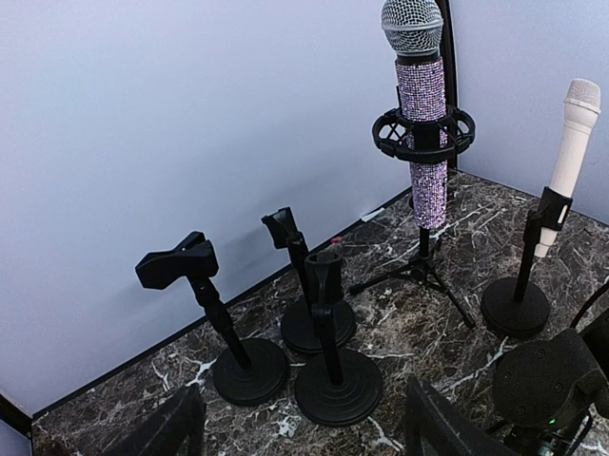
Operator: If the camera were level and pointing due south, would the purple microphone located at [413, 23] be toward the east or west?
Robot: West.
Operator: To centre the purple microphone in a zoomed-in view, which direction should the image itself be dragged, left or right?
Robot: Left.
